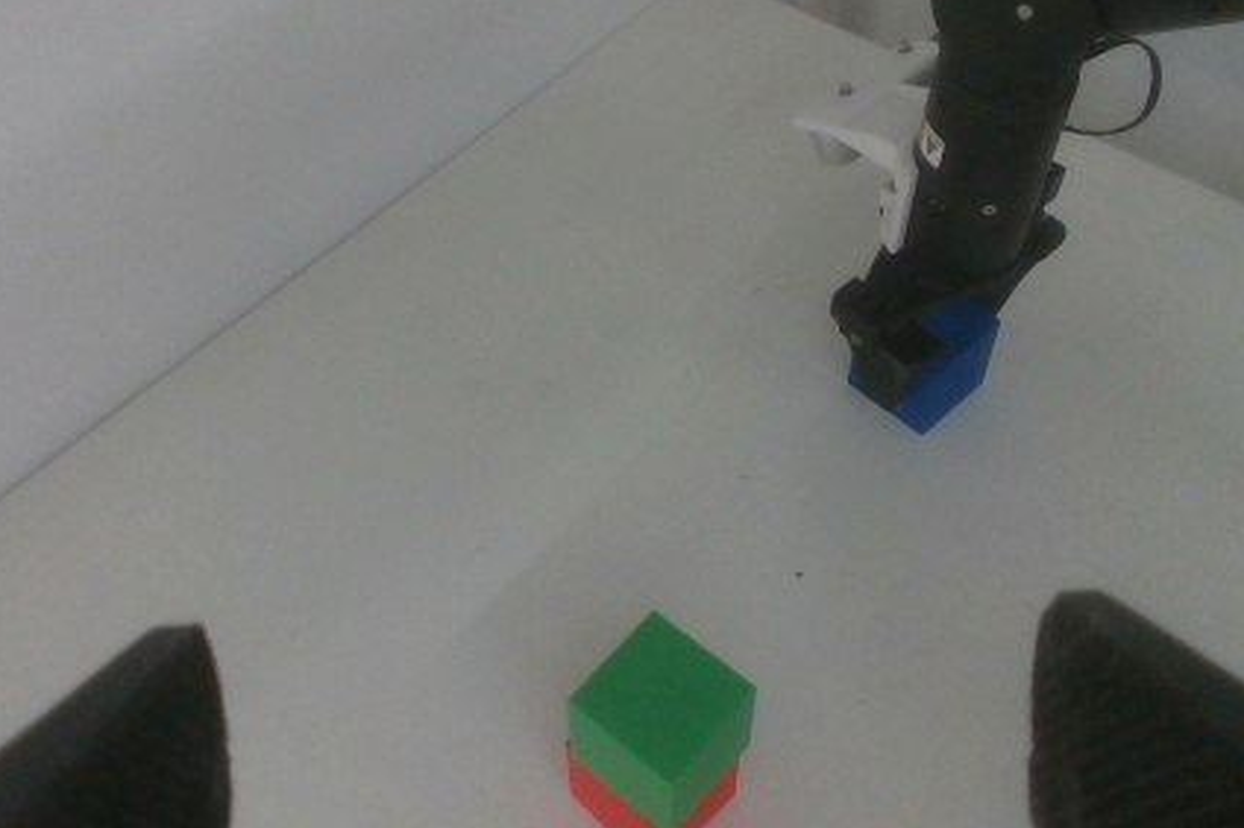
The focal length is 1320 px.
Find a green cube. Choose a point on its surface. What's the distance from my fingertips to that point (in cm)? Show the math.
Where the fingertips would meet: pixel (649, 698), depth ≈ 11.9 cm
Green cube: pixel (661, 709), depth ≈ 48.0 cm
Ahead = object depth - fingertip depth = 48.0 - 11.9 = 36.1 cm
Right of the fingertips ≈ 1.6 cm
Down from the fingertips ≈ 9.0 cm
Distance = sqrt(ahead^2 + right^2 + down^2) = sqrt(36.1^2 + 1.6^2 + 9.0^2) = 37.2 cm
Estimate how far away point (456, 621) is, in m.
0.64
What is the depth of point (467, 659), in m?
0.62
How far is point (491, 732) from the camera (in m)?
0.60
